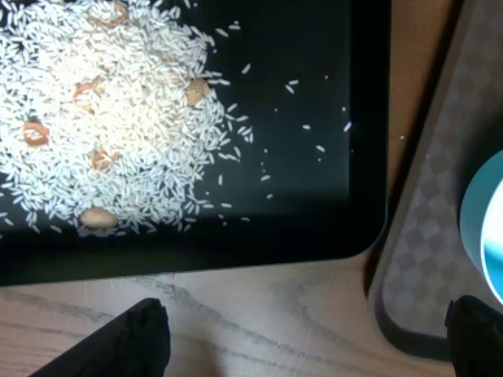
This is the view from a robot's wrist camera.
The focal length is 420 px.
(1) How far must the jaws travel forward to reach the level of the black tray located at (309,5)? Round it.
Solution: ~19 centimetres
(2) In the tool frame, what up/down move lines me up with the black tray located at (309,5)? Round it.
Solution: Up 5 centimetres
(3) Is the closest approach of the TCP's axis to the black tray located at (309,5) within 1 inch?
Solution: No
